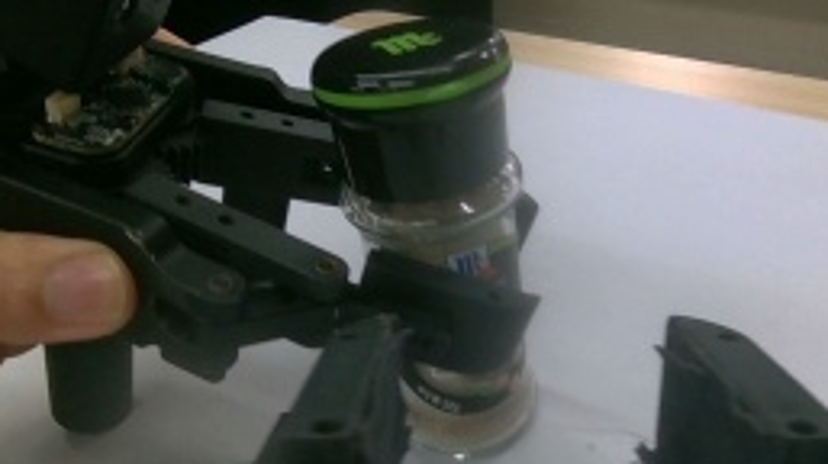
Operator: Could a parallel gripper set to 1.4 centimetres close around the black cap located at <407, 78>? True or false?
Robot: false
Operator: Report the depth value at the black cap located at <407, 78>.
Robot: 129 millimetres
